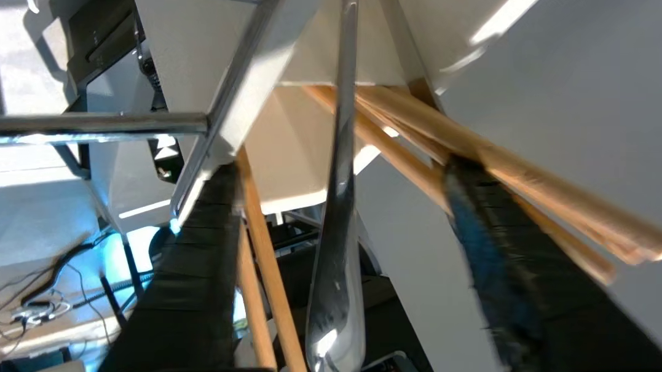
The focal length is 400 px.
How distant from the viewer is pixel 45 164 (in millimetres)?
900

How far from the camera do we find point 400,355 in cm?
43.0

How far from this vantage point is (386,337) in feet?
1.437

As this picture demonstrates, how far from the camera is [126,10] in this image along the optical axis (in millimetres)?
469

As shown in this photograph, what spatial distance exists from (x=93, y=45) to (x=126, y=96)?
0.236 feet

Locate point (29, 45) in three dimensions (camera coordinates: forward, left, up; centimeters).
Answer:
(64.2, 50.7, 23.7)

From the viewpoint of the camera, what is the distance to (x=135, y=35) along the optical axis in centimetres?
46.1

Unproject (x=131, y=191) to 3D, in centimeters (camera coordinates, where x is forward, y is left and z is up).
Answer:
(72.5, 37.6, -1.1)

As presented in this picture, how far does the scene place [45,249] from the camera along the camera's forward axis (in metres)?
1.185

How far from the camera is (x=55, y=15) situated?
1.974 ft

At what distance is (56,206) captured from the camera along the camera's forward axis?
3.407 feet

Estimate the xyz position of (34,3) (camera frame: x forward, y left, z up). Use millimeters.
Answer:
(588, 456, 280)

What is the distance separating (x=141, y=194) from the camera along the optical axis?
748mm
